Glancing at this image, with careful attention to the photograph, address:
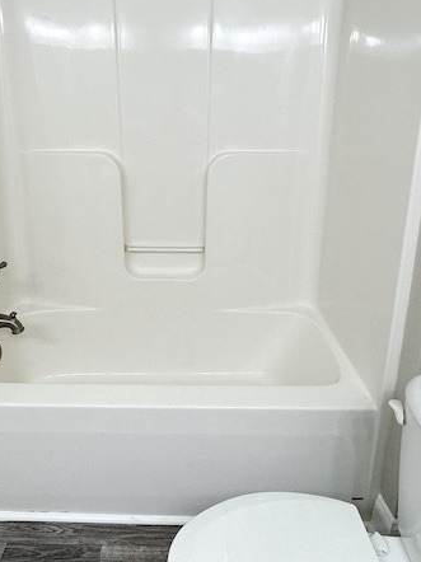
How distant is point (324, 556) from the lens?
1.09 metres

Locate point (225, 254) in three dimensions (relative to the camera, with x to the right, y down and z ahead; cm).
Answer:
(6, -13, 210)

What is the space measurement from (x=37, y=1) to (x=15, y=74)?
0.95 ft

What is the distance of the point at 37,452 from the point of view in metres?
1.50

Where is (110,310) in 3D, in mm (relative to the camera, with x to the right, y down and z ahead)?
(-450, 120, 2135)

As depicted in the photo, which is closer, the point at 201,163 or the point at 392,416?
the point at 392,416

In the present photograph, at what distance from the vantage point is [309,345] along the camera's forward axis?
197cm

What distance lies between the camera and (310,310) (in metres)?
2.14

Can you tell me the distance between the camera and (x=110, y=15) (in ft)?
5.65

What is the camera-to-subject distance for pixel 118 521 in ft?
5.28

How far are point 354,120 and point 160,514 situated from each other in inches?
56.7

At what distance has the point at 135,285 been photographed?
2107 millimetres

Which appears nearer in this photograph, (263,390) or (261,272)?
(263,390)

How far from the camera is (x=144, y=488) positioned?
156cm

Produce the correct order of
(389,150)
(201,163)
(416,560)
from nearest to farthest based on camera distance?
(416,560)
(389,150)
(201,163)

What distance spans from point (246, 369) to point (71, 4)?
1.67 m

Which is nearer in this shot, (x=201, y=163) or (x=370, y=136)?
(x=370, y=136)

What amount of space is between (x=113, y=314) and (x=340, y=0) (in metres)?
1.57

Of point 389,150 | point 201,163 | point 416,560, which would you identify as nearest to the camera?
point 416,560

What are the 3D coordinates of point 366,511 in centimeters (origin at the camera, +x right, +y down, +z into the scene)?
(48, 70, 164)

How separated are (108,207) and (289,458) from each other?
115cm

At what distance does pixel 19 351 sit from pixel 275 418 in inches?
44.2

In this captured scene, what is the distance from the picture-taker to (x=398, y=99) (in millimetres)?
1280
